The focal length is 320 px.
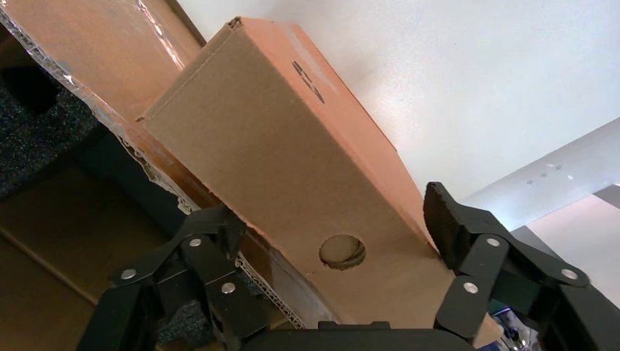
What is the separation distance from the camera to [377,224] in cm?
12.8

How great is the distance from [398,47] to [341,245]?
0.210 meters

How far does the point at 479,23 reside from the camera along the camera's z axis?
268 millimetres

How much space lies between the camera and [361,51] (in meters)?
0.276

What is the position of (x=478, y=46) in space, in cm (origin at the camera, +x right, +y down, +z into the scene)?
(14.7, -11.7, 27.7)

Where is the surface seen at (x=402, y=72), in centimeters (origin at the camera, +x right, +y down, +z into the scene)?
(8.3, -9.7, 28.6)

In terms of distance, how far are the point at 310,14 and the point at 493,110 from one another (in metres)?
0.196

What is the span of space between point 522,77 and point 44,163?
1.524ft

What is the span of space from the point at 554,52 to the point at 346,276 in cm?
29.2

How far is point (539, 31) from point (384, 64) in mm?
136

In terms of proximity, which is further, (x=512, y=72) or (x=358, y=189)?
(x=512, y=72)

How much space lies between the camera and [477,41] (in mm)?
275

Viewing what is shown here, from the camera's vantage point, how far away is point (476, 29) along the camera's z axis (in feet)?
0.886

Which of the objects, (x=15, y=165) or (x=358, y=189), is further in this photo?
(x=15, y=165)

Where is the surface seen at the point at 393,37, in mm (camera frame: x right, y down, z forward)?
(71, -122, 271)

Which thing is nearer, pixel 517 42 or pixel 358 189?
pixel 358 189

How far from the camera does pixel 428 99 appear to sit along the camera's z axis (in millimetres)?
299

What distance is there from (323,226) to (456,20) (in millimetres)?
237

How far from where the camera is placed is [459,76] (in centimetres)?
28.9

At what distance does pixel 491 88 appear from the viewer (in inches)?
11.65

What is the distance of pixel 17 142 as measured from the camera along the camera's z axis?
0.296 metres
